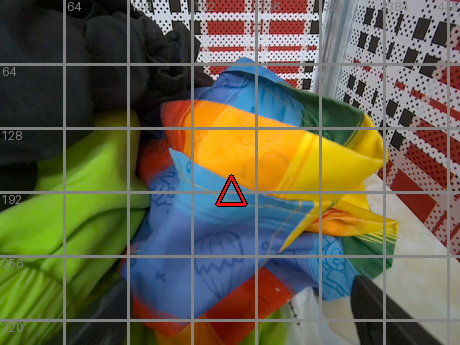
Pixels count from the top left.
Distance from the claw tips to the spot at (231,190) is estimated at 4 centimetres.
